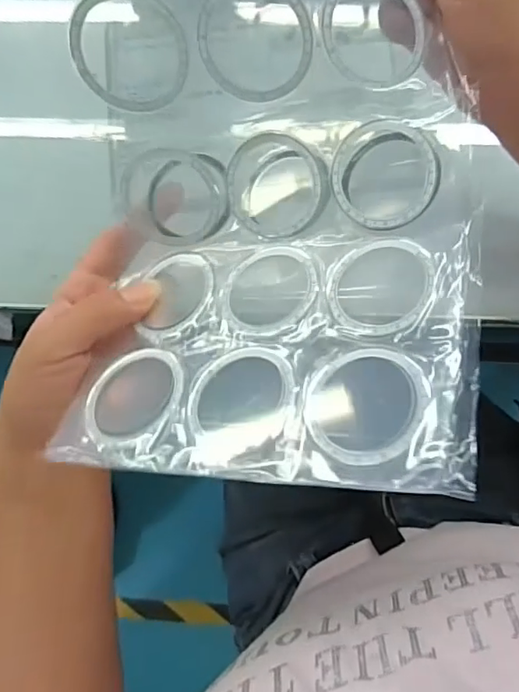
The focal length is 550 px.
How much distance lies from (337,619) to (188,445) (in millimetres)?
129

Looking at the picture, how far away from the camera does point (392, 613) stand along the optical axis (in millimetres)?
270

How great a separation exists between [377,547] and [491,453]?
0.154 m

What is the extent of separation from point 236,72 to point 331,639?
271 mm

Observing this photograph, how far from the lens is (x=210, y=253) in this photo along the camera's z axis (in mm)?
297

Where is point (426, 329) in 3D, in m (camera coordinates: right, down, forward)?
(0.073, -0.008, 0.224)

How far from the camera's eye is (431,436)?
7.91 inches

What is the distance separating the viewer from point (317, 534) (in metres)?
0.484

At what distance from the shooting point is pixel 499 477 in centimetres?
46.6

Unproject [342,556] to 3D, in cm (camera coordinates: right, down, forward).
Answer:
(7.1, 16.4, 43.8)

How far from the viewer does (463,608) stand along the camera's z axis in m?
0.251

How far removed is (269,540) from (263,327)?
31.5cm

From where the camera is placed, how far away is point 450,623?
247 millimetres

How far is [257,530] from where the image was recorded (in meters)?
0.525

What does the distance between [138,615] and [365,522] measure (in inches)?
34.15

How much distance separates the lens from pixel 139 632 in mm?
1158

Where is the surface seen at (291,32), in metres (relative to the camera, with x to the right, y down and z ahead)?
(0.017, -0.140, 0.235)
